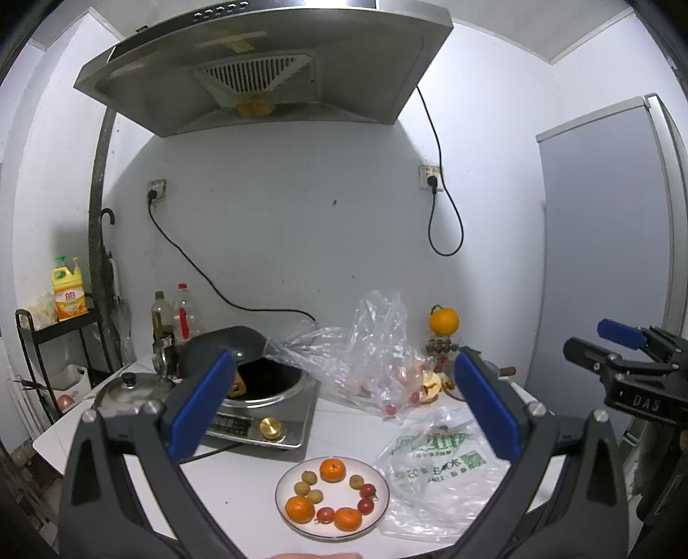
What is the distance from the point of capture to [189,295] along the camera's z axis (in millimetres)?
776

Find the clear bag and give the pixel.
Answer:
[370,353]

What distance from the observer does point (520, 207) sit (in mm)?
853

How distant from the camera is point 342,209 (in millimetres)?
819

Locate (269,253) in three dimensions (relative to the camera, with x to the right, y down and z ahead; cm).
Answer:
(-23.2, -7.8, 81.9)

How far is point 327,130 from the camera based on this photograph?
2.579 feet

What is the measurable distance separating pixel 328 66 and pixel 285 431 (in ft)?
2.69

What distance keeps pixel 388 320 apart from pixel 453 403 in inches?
11.46

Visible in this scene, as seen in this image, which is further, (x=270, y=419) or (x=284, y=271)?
(x=284, y=271)

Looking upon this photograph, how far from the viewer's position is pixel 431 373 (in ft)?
2.32

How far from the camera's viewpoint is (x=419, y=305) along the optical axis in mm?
867

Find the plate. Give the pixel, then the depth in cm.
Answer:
(332,497), 31.4 cm

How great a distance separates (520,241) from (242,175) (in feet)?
3.49

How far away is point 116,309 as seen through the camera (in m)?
0.74

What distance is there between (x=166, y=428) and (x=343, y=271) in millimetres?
786

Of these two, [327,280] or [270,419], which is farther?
[327,280]

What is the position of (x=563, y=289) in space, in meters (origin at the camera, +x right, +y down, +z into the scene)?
(0.675, 0.036, 0.588)

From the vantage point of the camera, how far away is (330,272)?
2.749ft

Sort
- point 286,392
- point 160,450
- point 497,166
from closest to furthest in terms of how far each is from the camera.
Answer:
1. point 160,450
2. point 286,392
3. point 497,166
